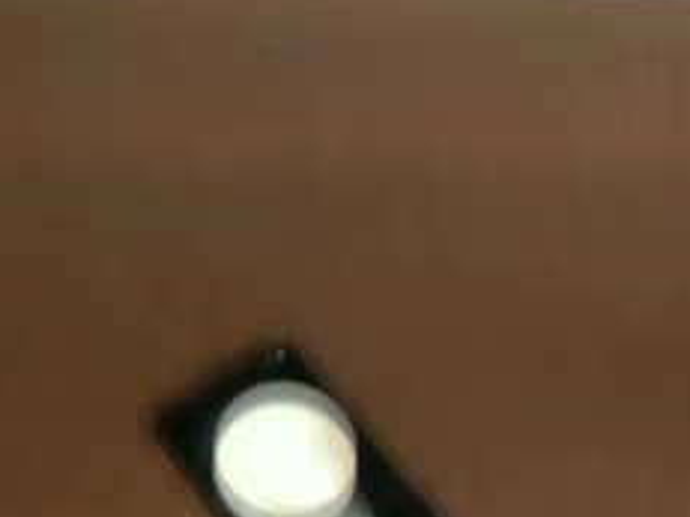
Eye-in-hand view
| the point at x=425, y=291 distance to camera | 45 cm |
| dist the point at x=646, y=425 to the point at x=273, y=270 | 18 cm |
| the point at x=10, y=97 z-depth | 49 cm |
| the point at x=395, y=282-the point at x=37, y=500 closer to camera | the point at x=37, y=500 |
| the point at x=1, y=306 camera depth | 42 cm |
